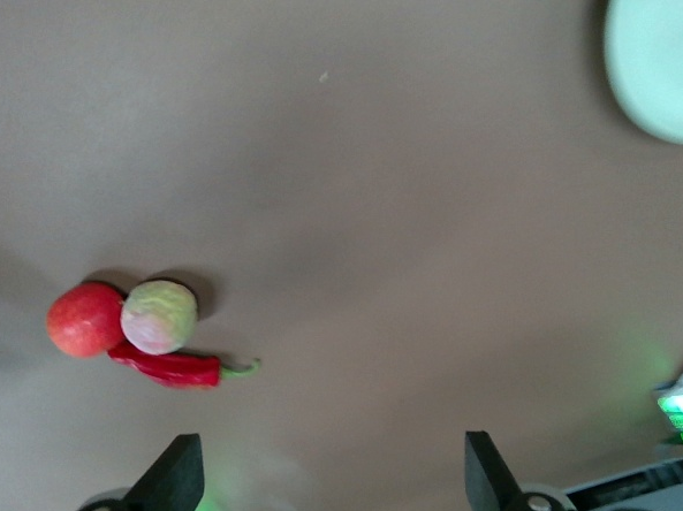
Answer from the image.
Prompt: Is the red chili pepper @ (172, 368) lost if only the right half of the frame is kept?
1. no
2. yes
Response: 2. yes

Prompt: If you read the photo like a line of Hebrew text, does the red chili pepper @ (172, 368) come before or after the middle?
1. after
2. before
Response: 1. after

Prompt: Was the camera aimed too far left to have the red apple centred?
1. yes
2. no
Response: 2. no

